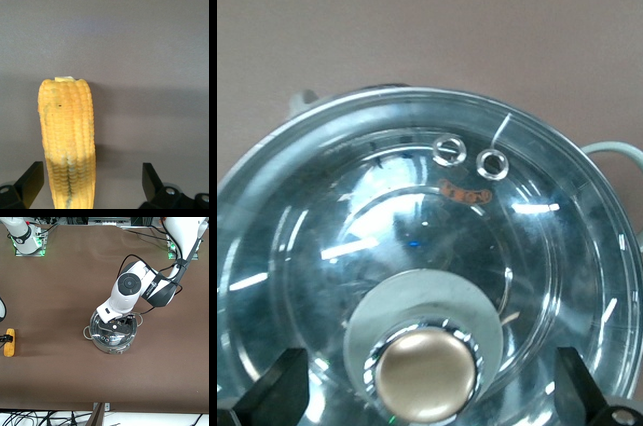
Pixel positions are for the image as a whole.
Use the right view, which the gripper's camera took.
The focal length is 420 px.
Tell me if the tan knob located at (426, 372) would slide into a 2 inches opening without touching the sides.
yes
Find the depth of the tan knob located at (426, 372). Use inches. Number only.
6.3
